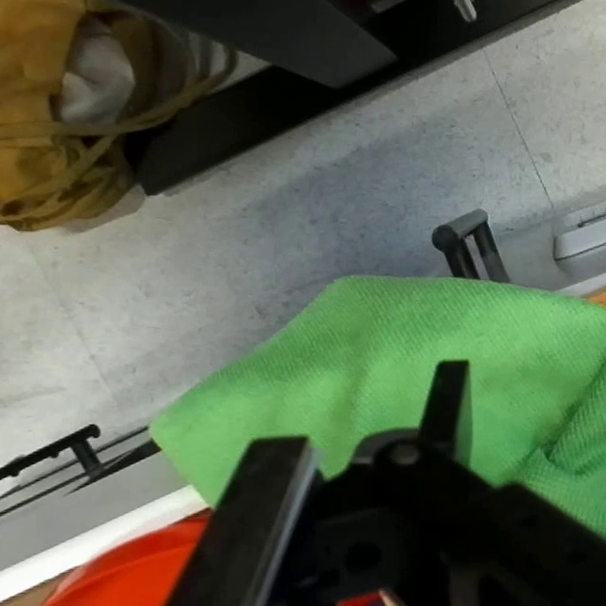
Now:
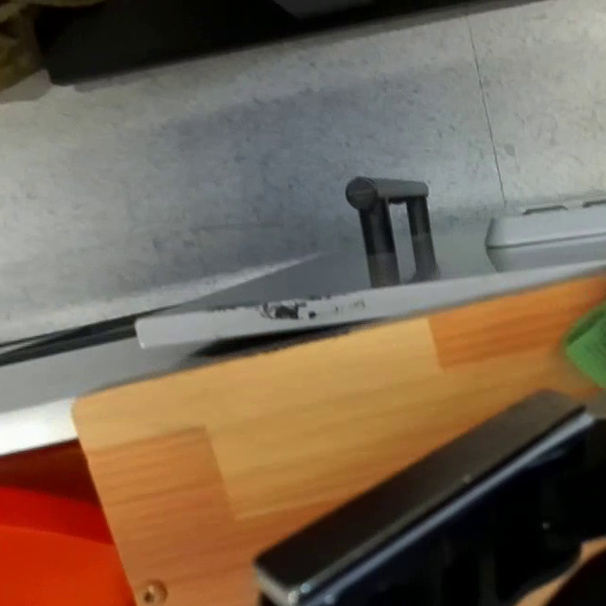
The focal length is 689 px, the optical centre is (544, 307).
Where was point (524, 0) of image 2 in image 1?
[529, 20]
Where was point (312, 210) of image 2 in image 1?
[384, 252]
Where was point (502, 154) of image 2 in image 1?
[540, 162]
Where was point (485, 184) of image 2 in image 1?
[530, 194]
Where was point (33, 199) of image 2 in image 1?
[151, 296]
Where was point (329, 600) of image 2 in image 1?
on the gripper
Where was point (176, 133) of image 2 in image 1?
[255, 212]
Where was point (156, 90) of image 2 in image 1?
[231, 179]
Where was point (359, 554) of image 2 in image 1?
on the gripper
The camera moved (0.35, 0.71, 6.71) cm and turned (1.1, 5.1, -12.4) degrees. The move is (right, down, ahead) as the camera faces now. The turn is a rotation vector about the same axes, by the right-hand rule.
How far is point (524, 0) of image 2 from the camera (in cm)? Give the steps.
Same point in image 1: (529, 20)
Lens distortion: small
Without the rotation = (529, 20) rotated by (-1.1, -5.1, 12.4) degrees = (529, 32)
Parallax in y = 32 - 0 = 32 px
Pixels from centre = 32 - 307 = -275 px
Depth = (focal length × move down - pixels from centre × move ahead) / parallax = (689 × 0.71 - (-275) × 6.71) / 32 = (489.19 - (-1845.25)) / 32 = 2334.44 / 32 = 73.0 cm
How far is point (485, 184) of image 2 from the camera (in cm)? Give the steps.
Same point in image 1: (530, 194)
Lens distortion: small
Without the rotation = (530, 194) rotated by (-1.1, -5.1, 12.4) degrees = (492, 200)
Parallax in y = 200 - 184 = 16 px
Pixels from centre = 200 - 307 = -107 px
Depth = (focal length × move down - pixels from centre × move ahead) / parallax = (689 × 0.71 - (-107) × 6.71) / 16 = (489.19 - (-717.97)) / 16 = 1207.16 / 16 = 75.4 cm
